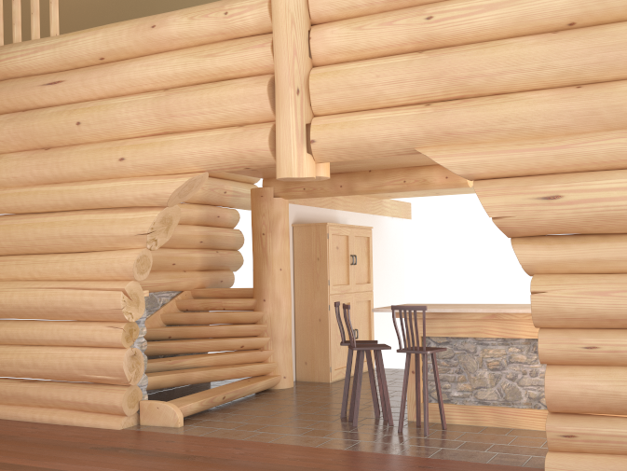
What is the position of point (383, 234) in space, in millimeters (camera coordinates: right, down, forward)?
(1354, -12, 16225)

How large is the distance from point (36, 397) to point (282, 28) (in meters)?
5.06

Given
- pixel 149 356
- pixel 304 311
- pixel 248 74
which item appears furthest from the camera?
pixel 304 311

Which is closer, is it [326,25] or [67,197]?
[326,25]

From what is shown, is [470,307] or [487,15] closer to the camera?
[487,15]

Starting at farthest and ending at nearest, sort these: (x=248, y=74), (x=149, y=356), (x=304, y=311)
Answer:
1. (x=304, y=311)
2. (x=149, y=356)
3. (x=248, y=74)

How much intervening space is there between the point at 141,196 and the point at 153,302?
3.08 metres

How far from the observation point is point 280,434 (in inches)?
335

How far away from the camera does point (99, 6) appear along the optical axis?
12.0 m

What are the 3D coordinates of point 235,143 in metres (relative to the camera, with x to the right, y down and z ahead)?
(-0.79, -0.93, 8.33)

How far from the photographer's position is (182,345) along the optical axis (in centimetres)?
1109

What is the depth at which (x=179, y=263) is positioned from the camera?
1197 cm

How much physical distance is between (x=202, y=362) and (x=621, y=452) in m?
5.78

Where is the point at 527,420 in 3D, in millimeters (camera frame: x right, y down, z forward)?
(2224, 1921, 8656)

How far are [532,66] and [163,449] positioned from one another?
4.83 metres

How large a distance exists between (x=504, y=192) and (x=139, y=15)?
25.3ft

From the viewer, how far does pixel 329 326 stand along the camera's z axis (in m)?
12.4

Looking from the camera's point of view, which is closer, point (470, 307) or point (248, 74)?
point (248, 74)

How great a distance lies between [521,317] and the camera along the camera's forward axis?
8.67 meters

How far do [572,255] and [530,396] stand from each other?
2.31 m

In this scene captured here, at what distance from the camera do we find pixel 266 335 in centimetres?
1183

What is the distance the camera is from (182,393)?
1149 cm

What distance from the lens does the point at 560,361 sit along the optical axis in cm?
695
